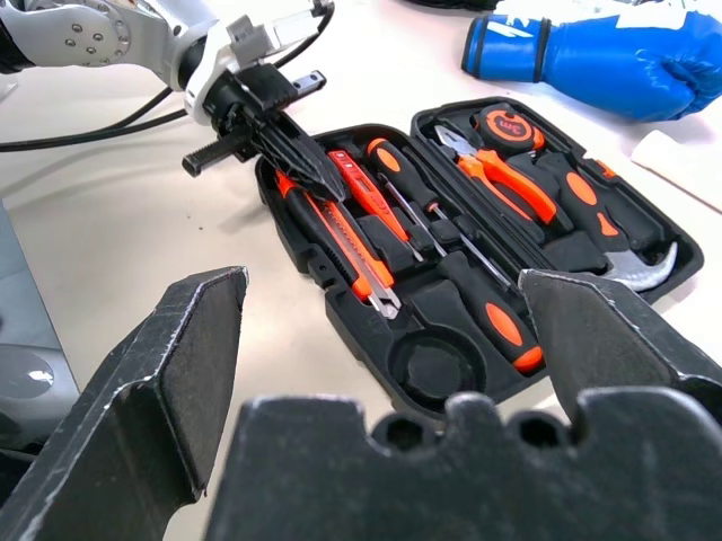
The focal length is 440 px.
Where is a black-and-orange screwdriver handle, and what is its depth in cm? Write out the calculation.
Pixel: (514, 340)
Edges: (445, 257), (537, 367)
Apparent size = sqrt((537 - 445)**2 + (367 - 257)**2) = 143 px
Actual size ~ 9.2 cm
Distance = focal length * actual size / apparent size = 440 * 9.2 / 143 = 28.3 cm
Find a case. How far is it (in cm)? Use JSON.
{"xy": [430, 354], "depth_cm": 26.6}
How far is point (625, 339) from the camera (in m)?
0.066
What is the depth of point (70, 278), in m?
0.284
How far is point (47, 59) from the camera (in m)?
0.276
